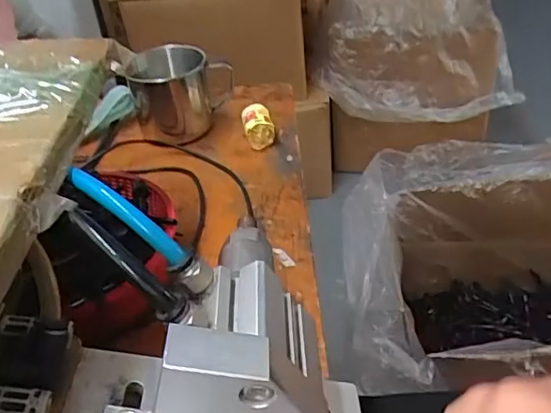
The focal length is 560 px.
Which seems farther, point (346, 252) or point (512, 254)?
point (512, 254)

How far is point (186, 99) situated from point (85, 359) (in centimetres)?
29.3

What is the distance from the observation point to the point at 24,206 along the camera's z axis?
0.675 ft

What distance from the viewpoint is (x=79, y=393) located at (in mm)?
245

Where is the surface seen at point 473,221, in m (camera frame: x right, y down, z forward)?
(0.331, 0.026, 0.934)

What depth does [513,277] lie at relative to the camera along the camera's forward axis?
1.027 m

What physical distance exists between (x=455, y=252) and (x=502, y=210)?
0.399ft

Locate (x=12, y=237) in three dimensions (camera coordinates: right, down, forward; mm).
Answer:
(-92, 11, 195)

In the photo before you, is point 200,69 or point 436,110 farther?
point 436,110

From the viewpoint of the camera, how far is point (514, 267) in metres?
1.011

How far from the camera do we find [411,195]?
2.871 ft

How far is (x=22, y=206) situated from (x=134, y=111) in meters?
0.335

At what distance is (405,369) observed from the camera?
666 mm

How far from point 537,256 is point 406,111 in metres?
0.560

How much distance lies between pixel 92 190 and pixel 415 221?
753 mm

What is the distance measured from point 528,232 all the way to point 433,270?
0.175m

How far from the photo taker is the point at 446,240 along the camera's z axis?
96.7 centimetres

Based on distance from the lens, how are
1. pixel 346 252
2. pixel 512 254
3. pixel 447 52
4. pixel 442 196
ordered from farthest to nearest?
pixel 447 52
pixel 512 254
pixel 442 196
pixel 346 252

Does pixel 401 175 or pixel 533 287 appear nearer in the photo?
pixel 401 175

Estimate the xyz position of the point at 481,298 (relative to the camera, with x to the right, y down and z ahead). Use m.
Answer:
(0.377, 0.168, 1.027)

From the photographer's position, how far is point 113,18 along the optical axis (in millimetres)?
1491

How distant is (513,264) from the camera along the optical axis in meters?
1.005

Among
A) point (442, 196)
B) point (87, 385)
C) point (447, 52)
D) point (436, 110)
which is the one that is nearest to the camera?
point (87, 385)
